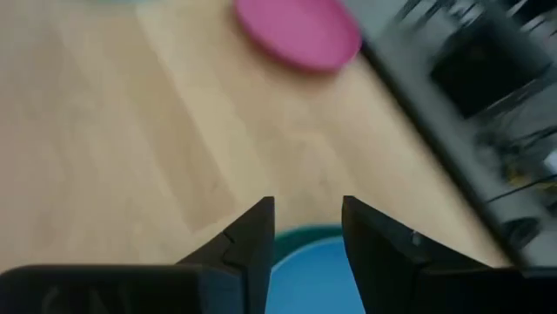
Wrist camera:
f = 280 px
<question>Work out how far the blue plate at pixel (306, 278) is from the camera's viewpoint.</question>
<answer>About 25.4 centimeters.</answer>
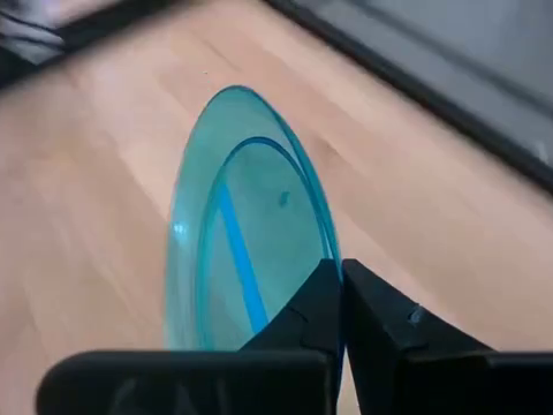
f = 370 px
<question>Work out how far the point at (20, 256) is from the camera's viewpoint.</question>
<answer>About 37.5 centimeters.</answer>
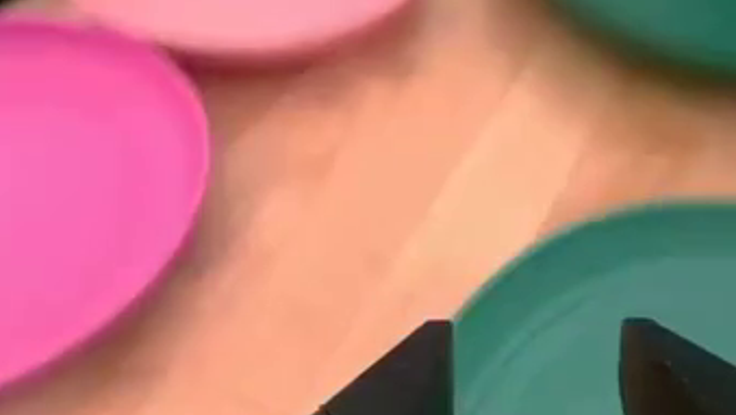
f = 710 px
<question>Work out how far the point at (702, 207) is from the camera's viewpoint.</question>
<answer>About 25.9 centimeters.</answer>
